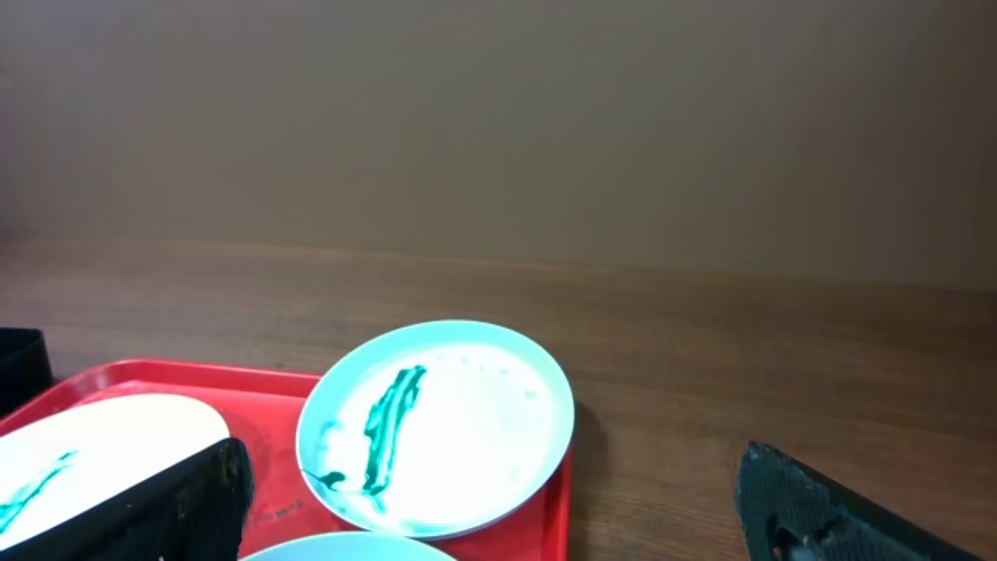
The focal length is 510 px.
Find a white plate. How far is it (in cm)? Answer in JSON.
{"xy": [444, 398], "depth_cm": 37.3}
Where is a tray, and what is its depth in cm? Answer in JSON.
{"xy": [257, 396], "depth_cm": 40.4}
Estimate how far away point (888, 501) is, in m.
0.30
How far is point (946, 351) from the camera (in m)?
0.44
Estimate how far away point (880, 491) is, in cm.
31.0
